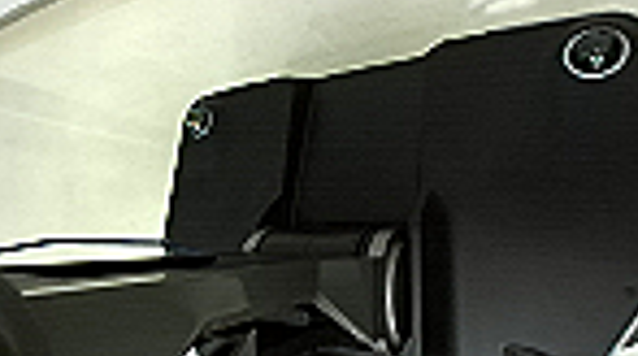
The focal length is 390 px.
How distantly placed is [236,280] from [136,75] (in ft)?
3.839

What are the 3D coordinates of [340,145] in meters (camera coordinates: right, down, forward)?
(0.031, -0.046, 0.556)

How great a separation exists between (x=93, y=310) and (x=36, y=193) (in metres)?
1.558

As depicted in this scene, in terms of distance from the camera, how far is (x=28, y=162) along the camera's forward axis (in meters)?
1.466

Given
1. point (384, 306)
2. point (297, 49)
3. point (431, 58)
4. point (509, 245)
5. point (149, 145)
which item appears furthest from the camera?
point (149, 145)

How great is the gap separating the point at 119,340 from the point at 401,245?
0.264 m

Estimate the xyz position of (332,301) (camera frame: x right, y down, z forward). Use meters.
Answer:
(0.010, 0.096, 0.303)

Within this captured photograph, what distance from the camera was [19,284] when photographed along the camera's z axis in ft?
0.538

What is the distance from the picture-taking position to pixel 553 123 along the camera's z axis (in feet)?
1.306

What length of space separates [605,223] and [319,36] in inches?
27.56

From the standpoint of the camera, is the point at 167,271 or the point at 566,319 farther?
the point at 566,319

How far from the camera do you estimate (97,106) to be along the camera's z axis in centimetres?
129.3

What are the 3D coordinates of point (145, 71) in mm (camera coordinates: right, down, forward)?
(-524, -322, 1189)

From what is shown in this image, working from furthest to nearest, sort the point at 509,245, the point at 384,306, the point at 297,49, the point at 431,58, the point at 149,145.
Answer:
the point at 149,145, the point at 297,49, the point at 431,58, the point at 509,245, the point at 384,306

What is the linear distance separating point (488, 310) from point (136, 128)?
3.603 ft

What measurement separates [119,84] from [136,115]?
151 millimetres

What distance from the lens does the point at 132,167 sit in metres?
1.160

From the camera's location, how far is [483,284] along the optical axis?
387 mm

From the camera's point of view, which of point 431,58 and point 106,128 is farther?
point 106,128

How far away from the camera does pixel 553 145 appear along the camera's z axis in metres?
0.395

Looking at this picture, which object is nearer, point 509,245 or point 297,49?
point 509,245

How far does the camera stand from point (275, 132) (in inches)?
22.54

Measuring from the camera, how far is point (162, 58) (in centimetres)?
115.3
